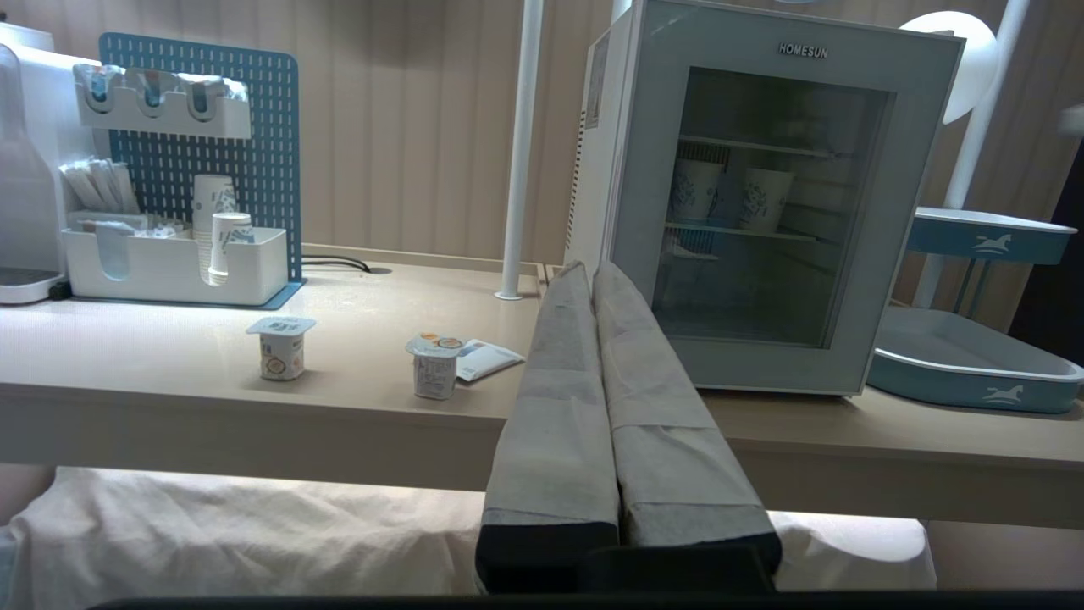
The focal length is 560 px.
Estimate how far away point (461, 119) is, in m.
1.184
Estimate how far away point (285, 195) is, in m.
0.965
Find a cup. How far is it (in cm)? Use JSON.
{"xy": [765, 183], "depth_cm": 70.1}
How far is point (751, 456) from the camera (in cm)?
64.7
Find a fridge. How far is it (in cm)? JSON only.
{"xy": [762, 113], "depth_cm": 66.5}
